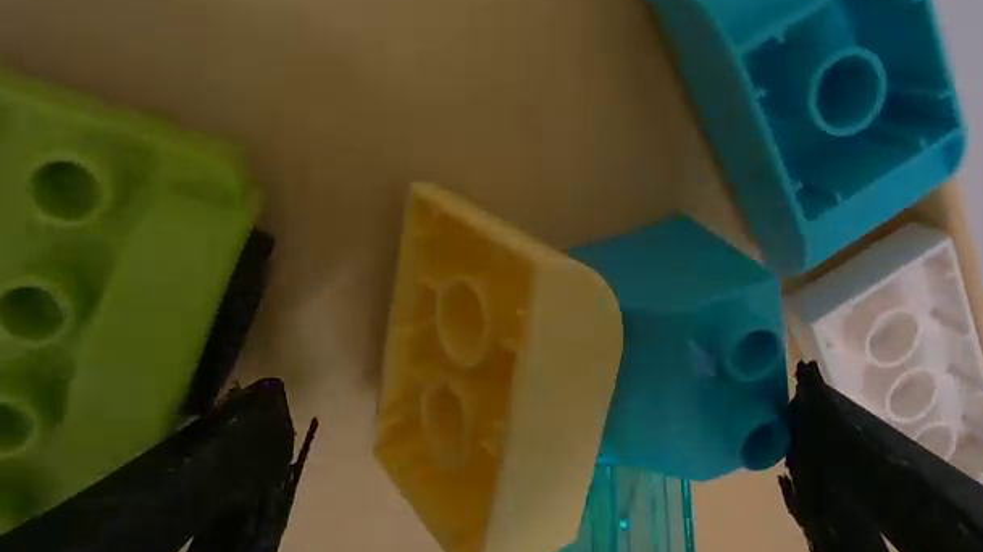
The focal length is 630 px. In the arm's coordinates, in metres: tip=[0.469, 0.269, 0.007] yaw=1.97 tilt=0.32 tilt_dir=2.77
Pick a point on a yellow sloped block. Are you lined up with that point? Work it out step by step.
Yellow sloped block: at (501, 391)
Going straight down, the gripper lands at: (533, 417)
Error right in the image ≈ -0.007 m
Error up in the image ≈ 0.011 m
Image right, in the arm's axes = (cos(yaw), sin(yaw)) = (cos(1.97), sin(1.97)) = (-0.389, 0.921)
Image up, in the arm's axes = (-sin(yaw), cos(yaw)) = (-0.921, -0.389)
Move = error right × image right + error up × image up = -0.007 × (-0.389, 0.921) + 0.011 × (-0.921, -0.389) = (-0.007, -0.011) m
Goal = tip + move = (0.469, 0.269) + (-0.007, -0.011) = (0.462, 0.258) m
Length of the move = √((-0.007)² + (-0.011)²) = 0.013 m
Lined up (within 0.02 m)? 0.013 < 0.02, so yes
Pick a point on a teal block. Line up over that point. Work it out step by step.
Teal block: at (694, 351)
Going straight down, the gripper lands at: (533, 417)
Error right in the image ≈ 0.021 m
Error up in the image ≈ 0.012 m
Image right, in the arm's axes = (cos(yaw), sin(yaw)) = (cos(1.97), sin(1.97)) = (-0.389, 0.921)
Image up, in the arm's axes = (-sin(yaw), cos(yaw)) = (-0.921, -0.389)
Move = error right × image right + error up × image up = 0.021 × (-0.389, 0.921) + 0.012 × (-0.921, -0.389) = (-0.019, 0.015) m
Goal = tip + move = (0.469, 0.269) + (-0.019, 0.015) = (0.450, 0.284) m
Length of the move = √((-0.019)² + 0.015²) = 0.024 m
Lined up already (within 0.02 m)? 0.024 ≥ 0.02, so no
